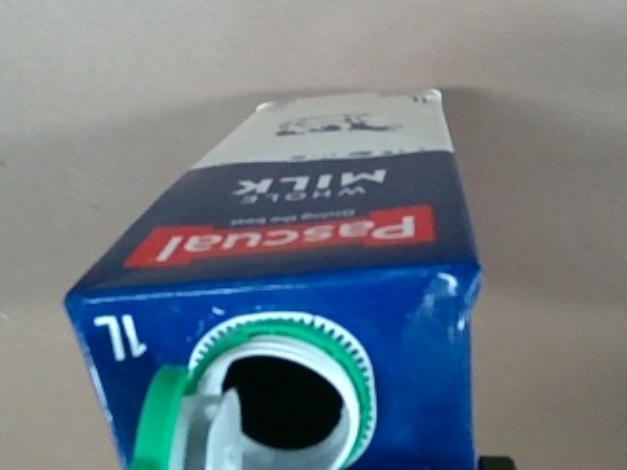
**Question:** Range to point (585, 310)? Tell me briefly.
**Answer:** Around 370 millimetres.

**Question:** At which pixel can you see the milk, and how far away, in millimetres? It may not be in the frame, in which case answer "not visible".
**Answer:** (299, 255), 131 millimetres

**Question:** From this vantage point, how far off is point (182, 287)? Answer in a sentence.
**Answer:** I'd say 125 millimetres.

